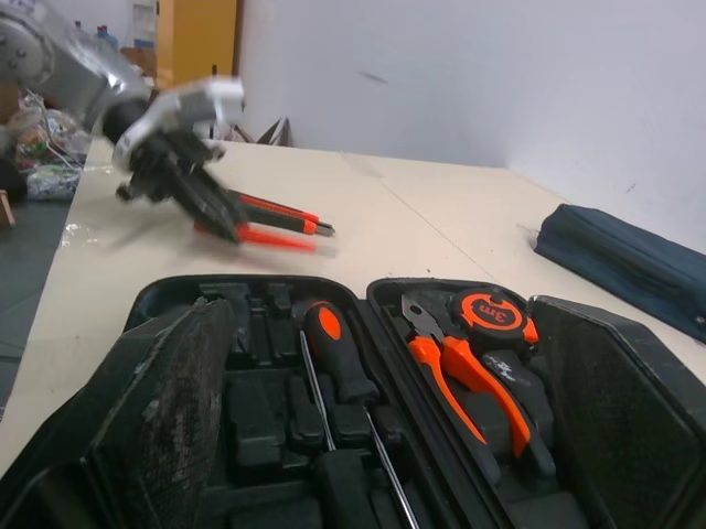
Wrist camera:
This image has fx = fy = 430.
Depth-wise, point [178, 252] or the case @ [256, 423]: which comes first?
Answer: the case @ [256, 423]
What distance separates point [366, 357] from the camera?
Answer: 26.1 centimeters
Compute the depth of point [264, 230] in camera coordinates.
Answer: 44.1 centimeters
Compute the depth of point [400, 200] in camera coordinates.
Answer: 61.3 centimeters
Depth comparison between point [247, 410] and point [199, 150]: which is farther?
Answer: point [199, 150]
Where along the depth axis is point [130, 222], counting from the camera?
Answer: 38.6 centimeters
